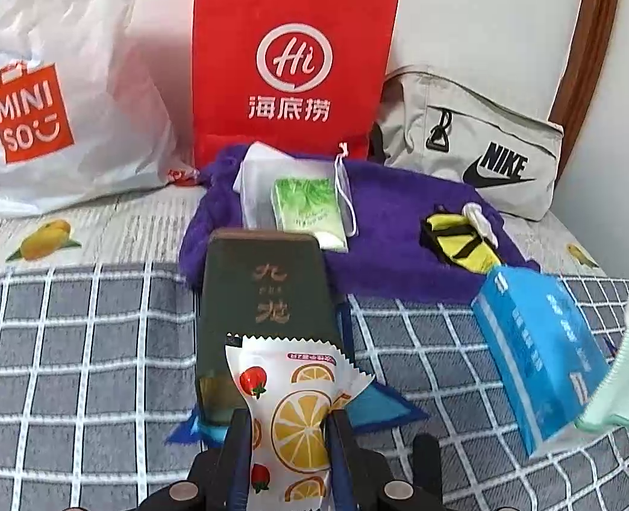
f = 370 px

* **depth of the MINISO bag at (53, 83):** 245 mm
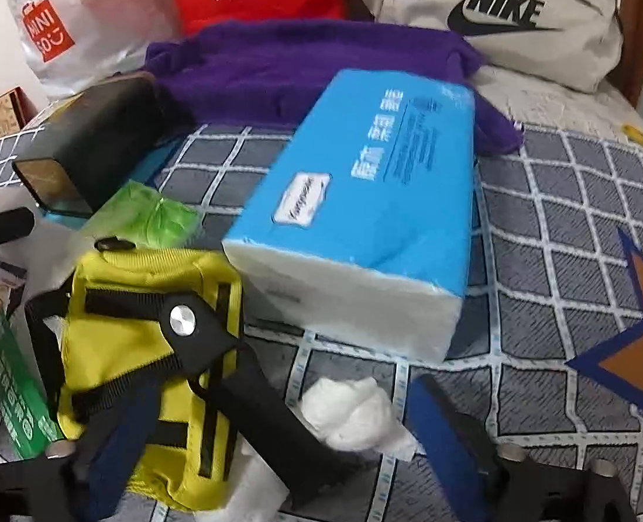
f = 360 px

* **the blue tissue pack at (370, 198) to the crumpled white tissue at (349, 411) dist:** 75 mm
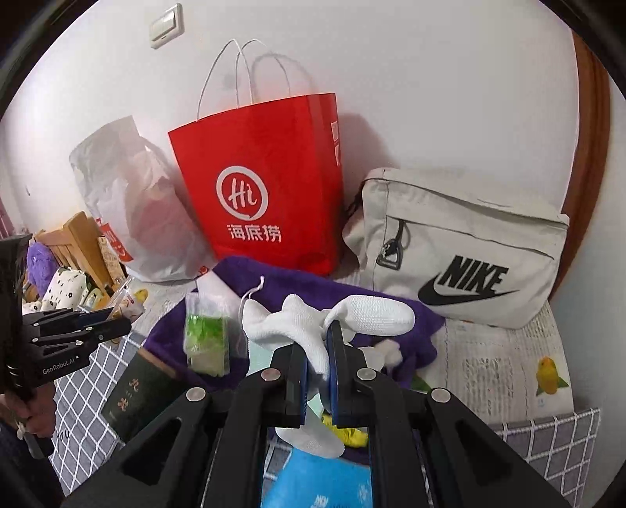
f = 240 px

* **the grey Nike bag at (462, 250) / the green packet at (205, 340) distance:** 330 mm
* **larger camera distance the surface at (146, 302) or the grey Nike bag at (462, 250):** the surface at (146, 302)
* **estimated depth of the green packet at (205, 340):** 264 mm
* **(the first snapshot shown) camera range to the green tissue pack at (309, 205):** 324 mm
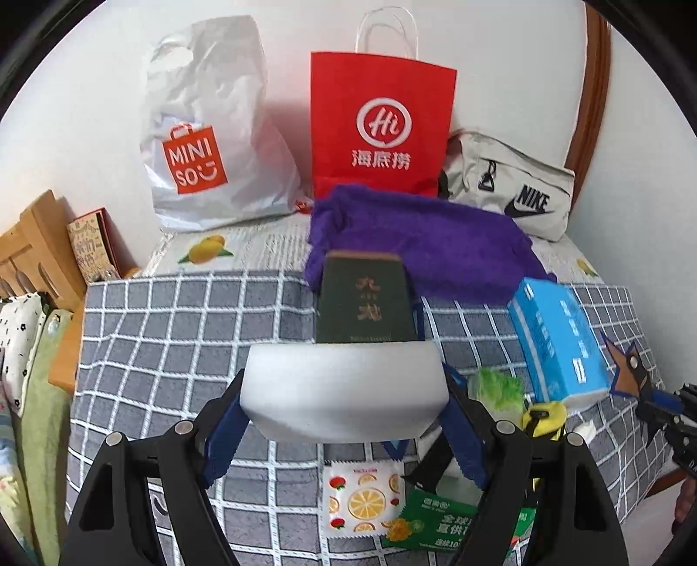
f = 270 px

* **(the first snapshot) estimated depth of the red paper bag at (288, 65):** 387 mm
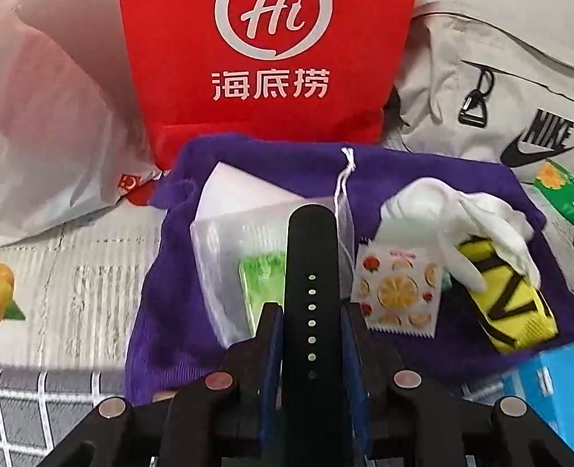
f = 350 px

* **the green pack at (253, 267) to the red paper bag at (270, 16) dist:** 176 mm
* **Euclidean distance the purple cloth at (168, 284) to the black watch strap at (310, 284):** 120 mm
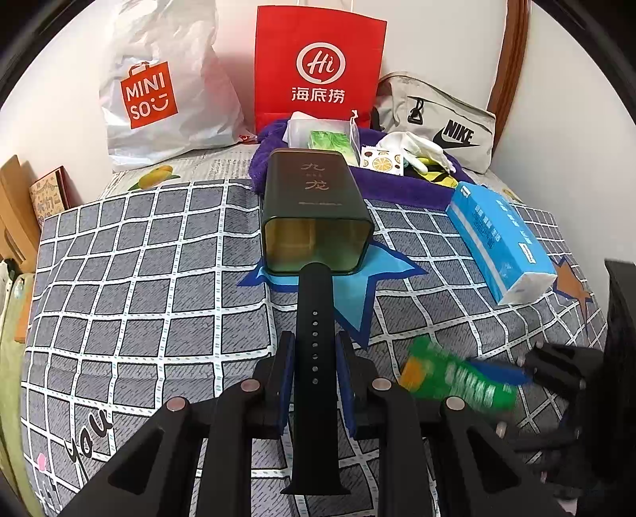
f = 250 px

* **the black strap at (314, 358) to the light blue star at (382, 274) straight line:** 122 mm
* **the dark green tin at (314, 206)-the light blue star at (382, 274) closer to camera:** the dark green tin
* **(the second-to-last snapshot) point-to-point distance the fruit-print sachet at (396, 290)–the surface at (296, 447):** 166 mm
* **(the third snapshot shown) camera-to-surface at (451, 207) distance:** 252 mm
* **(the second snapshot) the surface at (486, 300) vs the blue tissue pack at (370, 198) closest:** the blue tissue pack at (370, 198)
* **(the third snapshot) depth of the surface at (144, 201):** 313 mm
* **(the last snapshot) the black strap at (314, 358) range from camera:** 114 mm
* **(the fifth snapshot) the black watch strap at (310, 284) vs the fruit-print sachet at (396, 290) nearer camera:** the black watch strap
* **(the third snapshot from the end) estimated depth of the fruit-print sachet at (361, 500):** 157 mm
